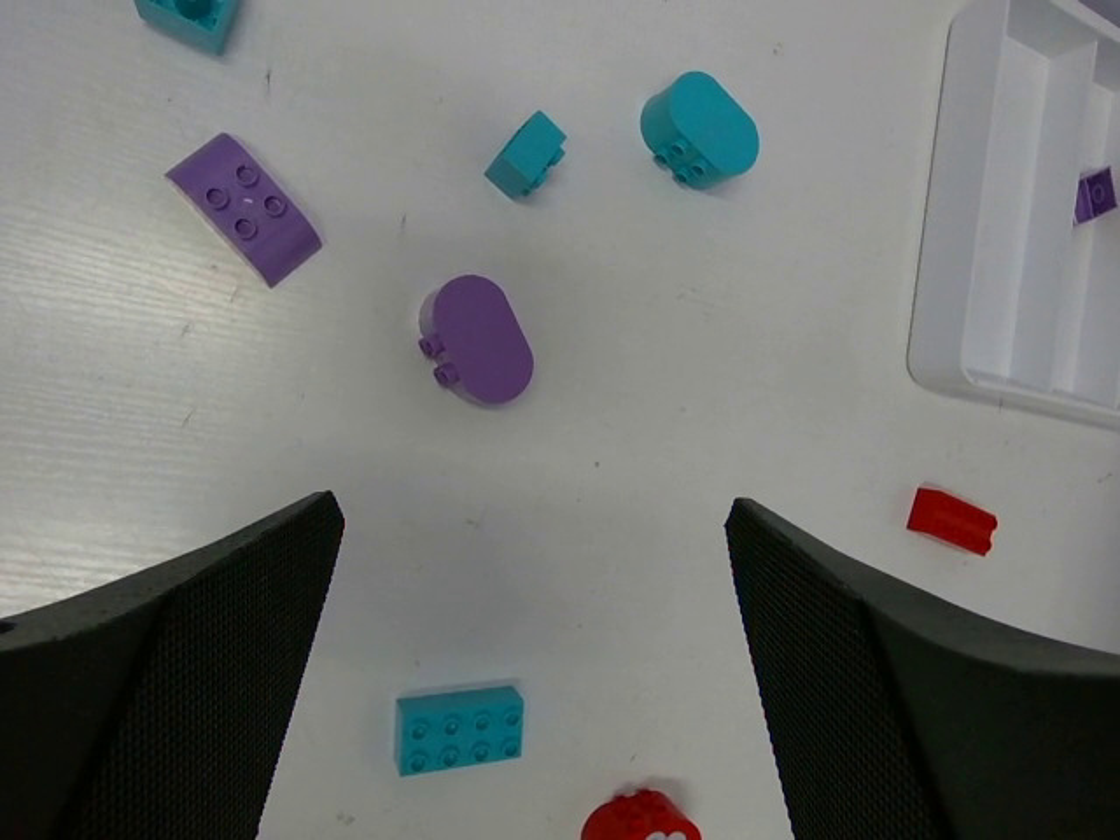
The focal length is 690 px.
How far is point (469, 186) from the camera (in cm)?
34.5
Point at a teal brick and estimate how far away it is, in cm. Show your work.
Location: (452, 730)
Endpoints: (397, 738), (522, 722)
Span in pixels = √((522 − 397)² + (738 − 722)²) = 126 px
True span ≈ 6.3 cm
Depth = focal length × true span ÷ span in pixels = 690 × 6.3 ÷ 126 = 34.5 cm
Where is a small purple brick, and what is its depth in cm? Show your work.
Location: (228, 184)
Endpoints: (221, 231), (275, 182)
Span in pixels = √((275 − 221)² + (231 − 182)²) = 73 px
True span ≈ 3.1 cm
Depth = focal length × true span ÷ span in pixels = 690 × 3.1 ÷ 73 = 29.3 cm
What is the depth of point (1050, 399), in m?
0.488
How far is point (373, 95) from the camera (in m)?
0.325
